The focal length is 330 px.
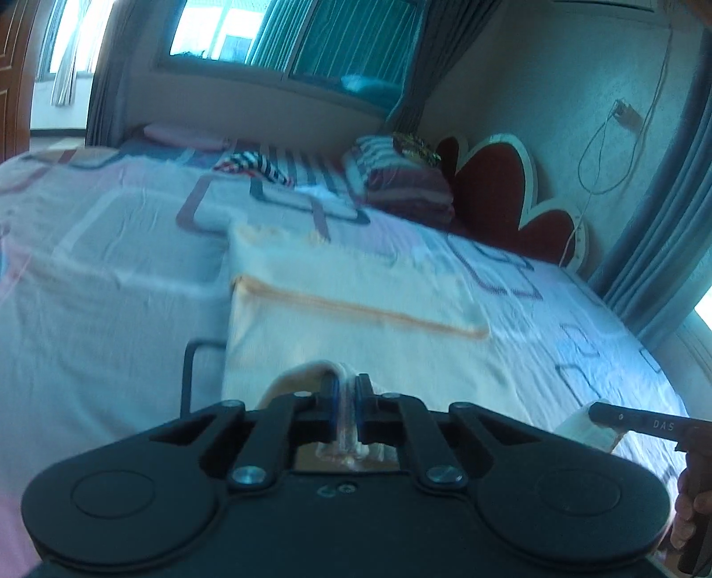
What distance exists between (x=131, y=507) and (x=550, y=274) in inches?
43.35

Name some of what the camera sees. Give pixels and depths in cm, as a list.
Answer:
- cream sweater (337, 328): 36.8 cm
- bed (111, 266): 30.8 cm

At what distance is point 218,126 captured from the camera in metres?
1.721

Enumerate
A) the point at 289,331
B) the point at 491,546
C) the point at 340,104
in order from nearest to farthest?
the point at 491,546 < the point at 289,331 < the point at 340,104

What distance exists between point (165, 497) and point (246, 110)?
7.026 feet

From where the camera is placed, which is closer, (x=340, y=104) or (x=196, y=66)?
(x=196, y=66)

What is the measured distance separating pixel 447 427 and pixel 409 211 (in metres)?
1.614

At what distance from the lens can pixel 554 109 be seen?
126.2cm

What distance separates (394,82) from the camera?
6.831 feet

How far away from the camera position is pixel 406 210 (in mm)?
1603

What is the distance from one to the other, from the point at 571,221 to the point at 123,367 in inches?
58.58

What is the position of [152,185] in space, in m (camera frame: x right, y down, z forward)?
(-0.345, -0.205, 0.486)

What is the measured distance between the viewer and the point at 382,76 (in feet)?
6.551

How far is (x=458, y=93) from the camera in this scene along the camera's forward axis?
1.882 meters

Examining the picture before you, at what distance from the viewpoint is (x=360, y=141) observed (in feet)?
6.106

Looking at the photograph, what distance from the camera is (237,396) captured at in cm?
25.0

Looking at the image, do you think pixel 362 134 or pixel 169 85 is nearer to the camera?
pixel 169 85

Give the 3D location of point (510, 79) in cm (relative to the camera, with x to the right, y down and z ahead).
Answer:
(101.8, -140.1, 155.4)
